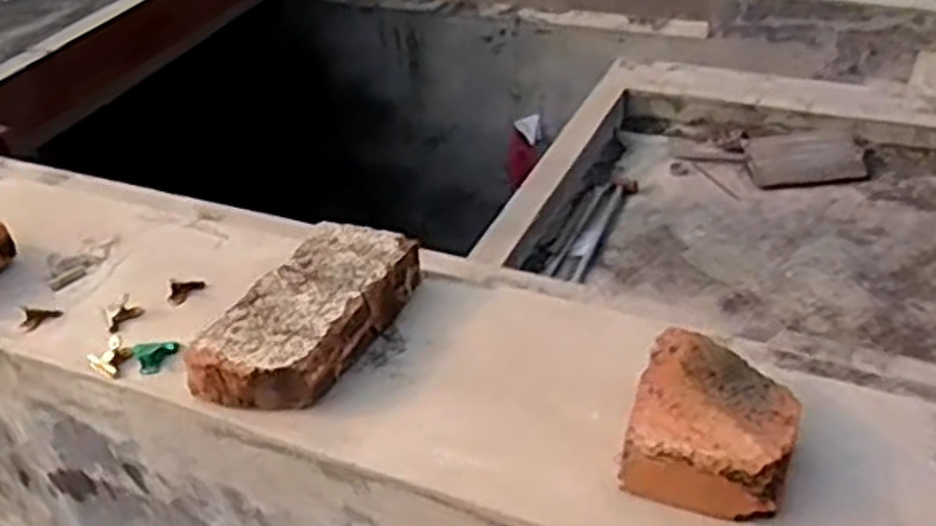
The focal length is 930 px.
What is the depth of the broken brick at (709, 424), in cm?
68.6
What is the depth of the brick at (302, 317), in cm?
84.4
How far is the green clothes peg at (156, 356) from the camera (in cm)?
85.9
